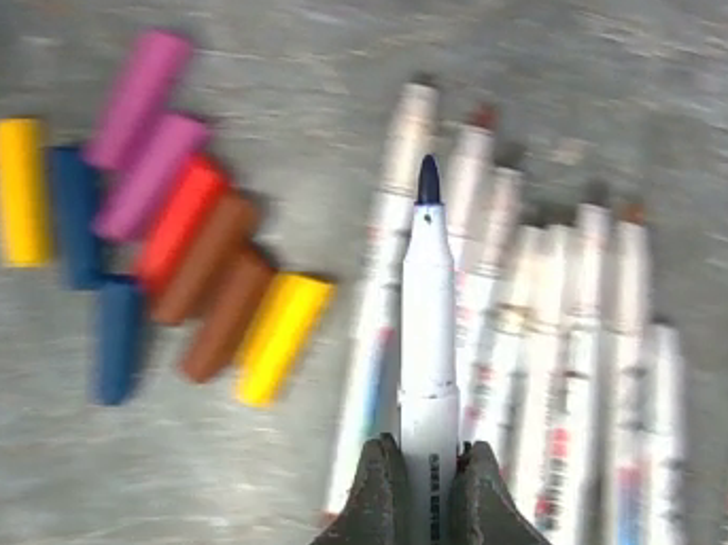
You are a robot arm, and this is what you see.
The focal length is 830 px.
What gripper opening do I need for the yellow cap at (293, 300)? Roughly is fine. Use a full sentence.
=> The yellow cap at (293, 300) has a width of 16 mm.
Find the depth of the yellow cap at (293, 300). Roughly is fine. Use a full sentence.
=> The distance from the camera to the yellow cap at (293, 300) is 230 mm.
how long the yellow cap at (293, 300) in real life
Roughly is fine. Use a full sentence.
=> Tip to tip, the yellow cap at (293, 300) measures about 41 mm.
